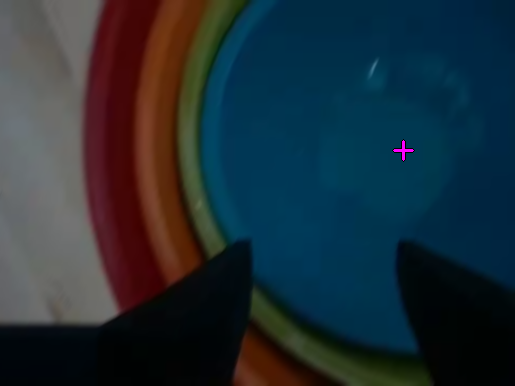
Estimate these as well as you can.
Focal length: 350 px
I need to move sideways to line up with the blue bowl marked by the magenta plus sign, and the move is 4 centimeters to the right.
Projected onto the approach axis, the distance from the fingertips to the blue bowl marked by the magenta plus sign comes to 6 centimeters.
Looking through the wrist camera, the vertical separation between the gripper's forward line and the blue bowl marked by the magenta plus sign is 2 centimeters up.
